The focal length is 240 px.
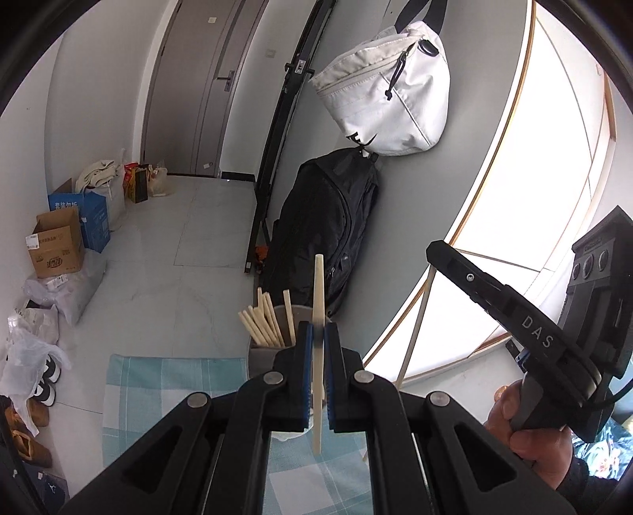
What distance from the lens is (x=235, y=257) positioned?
128.7 centimetres

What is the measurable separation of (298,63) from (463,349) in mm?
1307

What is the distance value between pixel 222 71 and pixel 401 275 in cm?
230.4

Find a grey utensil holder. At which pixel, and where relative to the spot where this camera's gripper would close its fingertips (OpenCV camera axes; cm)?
(263,353), offset (-6.0, 6.0, 13.6)

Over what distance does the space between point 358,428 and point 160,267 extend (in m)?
1.256

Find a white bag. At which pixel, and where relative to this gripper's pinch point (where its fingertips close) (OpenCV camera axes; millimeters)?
(388, 91), offset (98, -277, 124)

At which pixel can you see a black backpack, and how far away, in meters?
(332, 234), 0.457 meters

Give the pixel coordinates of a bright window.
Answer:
(554, 198)

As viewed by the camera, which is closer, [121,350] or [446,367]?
[121,350]

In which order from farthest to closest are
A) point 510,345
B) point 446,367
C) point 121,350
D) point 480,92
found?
point 510,345 → point 446,367 → point 121,350 → point 480,92

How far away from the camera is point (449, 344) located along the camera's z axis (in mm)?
724

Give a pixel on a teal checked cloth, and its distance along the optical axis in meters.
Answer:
[158, 392], 0.284 meters

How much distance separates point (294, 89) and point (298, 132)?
37.1cm

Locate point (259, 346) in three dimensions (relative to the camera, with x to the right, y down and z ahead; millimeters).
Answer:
(-65, 87, 266)

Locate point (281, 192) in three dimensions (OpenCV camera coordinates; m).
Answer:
(-0.187, -0.425, 1.281)

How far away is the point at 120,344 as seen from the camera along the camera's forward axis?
663 mm

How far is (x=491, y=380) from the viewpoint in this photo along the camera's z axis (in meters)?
1.101

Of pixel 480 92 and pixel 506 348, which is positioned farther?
pixel 506 348

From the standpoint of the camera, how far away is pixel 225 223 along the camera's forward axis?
1540mm

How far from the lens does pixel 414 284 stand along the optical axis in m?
0.412

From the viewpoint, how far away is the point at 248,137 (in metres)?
2.020

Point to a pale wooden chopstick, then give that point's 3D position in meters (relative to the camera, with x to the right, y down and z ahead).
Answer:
(319, 301), at (0.002, 0.016, 0.127)

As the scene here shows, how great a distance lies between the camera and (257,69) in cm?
159.2
